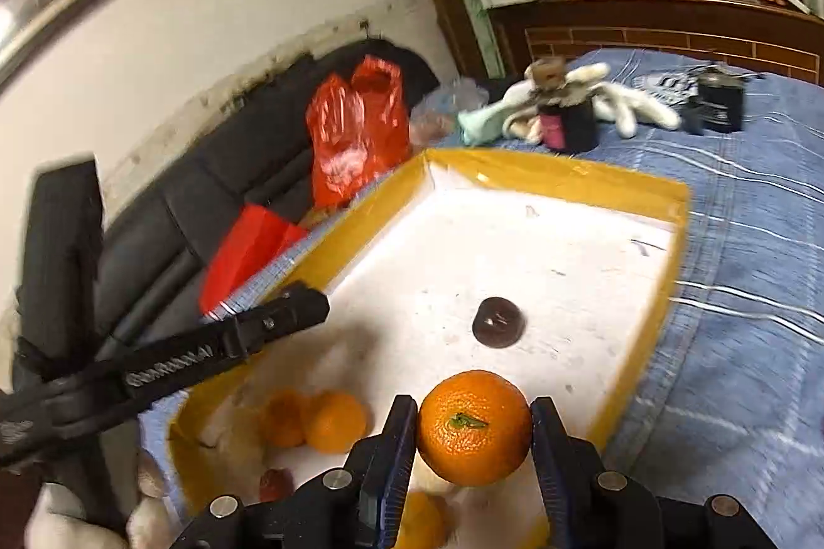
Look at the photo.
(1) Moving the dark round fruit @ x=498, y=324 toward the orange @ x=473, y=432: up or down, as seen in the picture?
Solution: down
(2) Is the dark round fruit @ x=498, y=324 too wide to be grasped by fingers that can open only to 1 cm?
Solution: yes
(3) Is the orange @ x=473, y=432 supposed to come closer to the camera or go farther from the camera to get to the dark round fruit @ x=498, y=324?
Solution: farther
